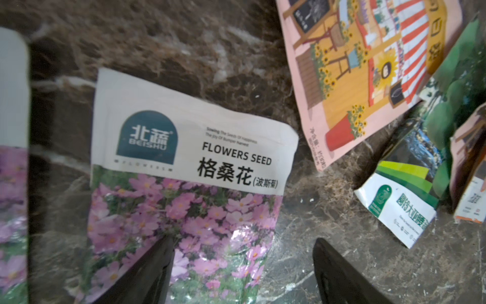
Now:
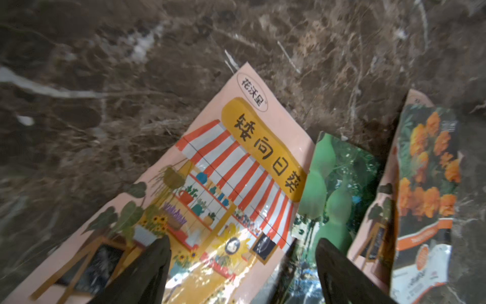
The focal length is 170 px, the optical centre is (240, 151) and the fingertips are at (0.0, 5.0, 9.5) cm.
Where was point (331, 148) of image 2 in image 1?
[476, 35]
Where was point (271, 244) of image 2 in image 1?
[401, 95]
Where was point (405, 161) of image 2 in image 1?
out of view
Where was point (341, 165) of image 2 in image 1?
[473, 58]
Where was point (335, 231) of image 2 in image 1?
[445, 115]
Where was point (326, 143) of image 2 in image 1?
[473, 29]
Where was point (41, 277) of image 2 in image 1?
out of view
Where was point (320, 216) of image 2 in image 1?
[443, 93]
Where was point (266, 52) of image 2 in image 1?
out of view
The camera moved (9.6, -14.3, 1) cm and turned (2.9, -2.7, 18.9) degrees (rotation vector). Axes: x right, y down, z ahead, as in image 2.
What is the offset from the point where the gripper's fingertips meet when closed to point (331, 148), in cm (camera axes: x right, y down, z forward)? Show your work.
Match in image 1: (476, 35)
Lens distortion: small
With the camera's turn undone = (476, 35) rotated by (-2.9, 2.7, -18.9) degrees = (438, -31)
Parallax in y = -31 - 148 = -179 px
Pixels from centre = -31 - 151 = -182 px
Depth = (focal length * move down - pixels from centre * move ahead) / parallax = (170 * (-14.3) - (-182) * 1) / (-179) = (-2431 - (-182)) / (-179) = -2249 / (-179) = 12.6 cm
Right of the camera = (x - centre x) * depth / focal length = (331 - 240) * 12.6 / 170 = 6.7 cm
Down from the camera = (y - centre y) * depth / focal length = (148 - 151) * 12.6 / 170 = -0.2 cm
Offset = (right, down, depth) - fingertips = (6.7, -0.2, 12.6) - (0.0, 5.0, 9.5) = (6.7, -5.2, 3.1) cm
Between the fingers? no
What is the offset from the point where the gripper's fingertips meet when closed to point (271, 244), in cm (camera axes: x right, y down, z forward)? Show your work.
Match in image 1: (401, 95)
Lens distortion: small
With the camera's turn undone = (401, 95) rotated by (-2.9, 2.7, -18.9) degrees = (386, 51)
Parallax in y = 51 - 244 = -193 px
Pixels from centre = 51 - 151 = -100 px
Depth = (focal length * move down - pixels from centre * move ahead) / parallax = (170 * (-14.3) - (-100) * 1) / (-193) = (-2431 - (-100)) / (-193) = -2331 / (-193) = 12.1 cm
Right of the camera ≈ 2.2 cm
Down from the camera ≈ 6.1 cm
Offset = (right, down, depth) - fingertips = (2.2, 6.1, 12.1) - (0.0, 5.0, 9.5) = (2.2, 1.1, 2.6) cm
Between the fingers? no
